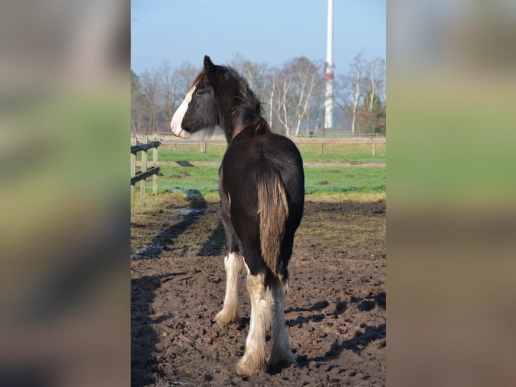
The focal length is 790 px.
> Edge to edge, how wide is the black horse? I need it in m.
0.46 meters.
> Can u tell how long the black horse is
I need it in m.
1.70 meters.
